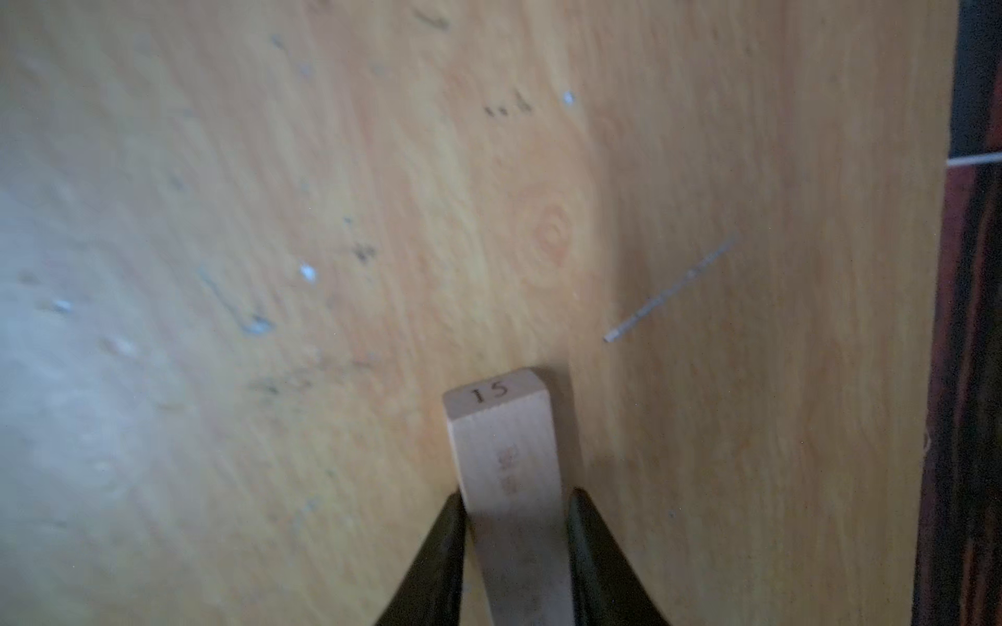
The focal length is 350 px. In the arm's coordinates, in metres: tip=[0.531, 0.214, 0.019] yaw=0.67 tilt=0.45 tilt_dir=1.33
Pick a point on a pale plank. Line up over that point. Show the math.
Pale plank: pixel (501, 433)
Where the gripper would land: (506, 510)
Gap right in the image ≈ -0.004 m
Gap up in the image ≈ 0.027 m
Image right, in the arm's axes = (cos(yaw), sin(yaw)) = (cos(0.67), sin(0.67)) = (0.784, 0.621)
Image up, in the arm's axes = (-sin(yaw), cos(yaw)) = (-0.621, 0.784)
Move = gap right * image right + gap up * image up = -0.004 * (0.784, 0.621) + 0.027 * (-0.621, 0.784) = (-0.020, 0.019) m
Goal = tip + move = (0.531, 0.214) + (-0.020, 0.019) = (0.511, 0.233) m
Length of the move = sqrt((-0.020)^2 + 0.019^2) = 0.028 m
Lined up to begin with (within 0.02 m)? 0.028 >= 0.02, so no
